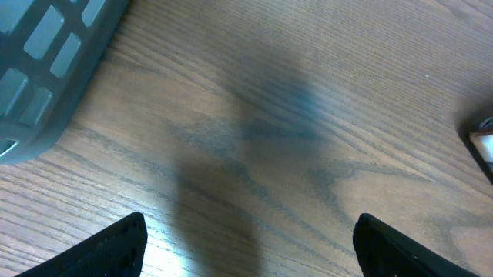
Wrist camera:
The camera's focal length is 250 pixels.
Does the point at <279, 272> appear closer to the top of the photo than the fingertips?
No

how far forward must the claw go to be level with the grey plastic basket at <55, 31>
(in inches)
2.8 in

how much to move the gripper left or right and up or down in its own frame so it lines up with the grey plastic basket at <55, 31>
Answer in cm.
Left 10.1 cm; up 6.6 cm

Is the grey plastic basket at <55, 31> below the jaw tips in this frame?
No

